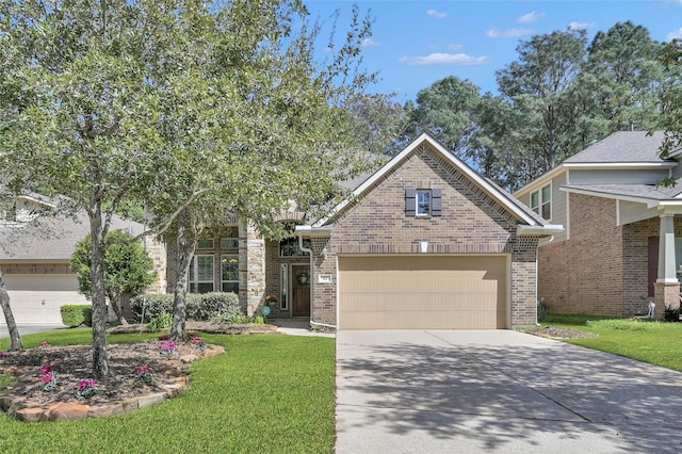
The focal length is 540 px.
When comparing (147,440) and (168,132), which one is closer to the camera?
(147,440)

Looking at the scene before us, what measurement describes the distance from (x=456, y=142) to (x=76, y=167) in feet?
125

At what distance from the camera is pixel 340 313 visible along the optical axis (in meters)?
15.2

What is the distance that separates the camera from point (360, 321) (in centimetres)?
1522

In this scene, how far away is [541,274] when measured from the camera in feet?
77.6

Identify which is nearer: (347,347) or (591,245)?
(347,347)

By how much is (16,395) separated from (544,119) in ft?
122

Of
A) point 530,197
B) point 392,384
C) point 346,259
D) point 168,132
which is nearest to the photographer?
point 168,132

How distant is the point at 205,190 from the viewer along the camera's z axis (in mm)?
6414

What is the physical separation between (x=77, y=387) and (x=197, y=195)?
2841mm

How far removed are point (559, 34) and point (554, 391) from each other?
37057mm

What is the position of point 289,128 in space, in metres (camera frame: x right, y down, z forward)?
(-0.86, -1.65, 9.06)

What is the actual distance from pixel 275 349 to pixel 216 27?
20.7 feet

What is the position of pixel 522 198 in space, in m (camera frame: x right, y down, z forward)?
(8.92, -1.39, 26.62)

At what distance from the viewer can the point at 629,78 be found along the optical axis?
122ft

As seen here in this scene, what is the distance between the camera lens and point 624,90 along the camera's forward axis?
24.2 feet

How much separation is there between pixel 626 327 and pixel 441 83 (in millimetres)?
31603

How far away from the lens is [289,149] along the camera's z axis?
8.38 m

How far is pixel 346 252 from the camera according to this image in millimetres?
14969

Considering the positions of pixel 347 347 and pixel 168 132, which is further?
pixel 347 347

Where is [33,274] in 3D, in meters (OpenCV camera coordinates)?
(-11.73, 1.81, 20.70)

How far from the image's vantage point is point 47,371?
24.3ft

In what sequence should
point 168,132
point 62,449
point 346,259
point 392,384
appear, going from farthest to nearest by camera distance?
point 346,259
point 392,384
point 168,132
point 62,449
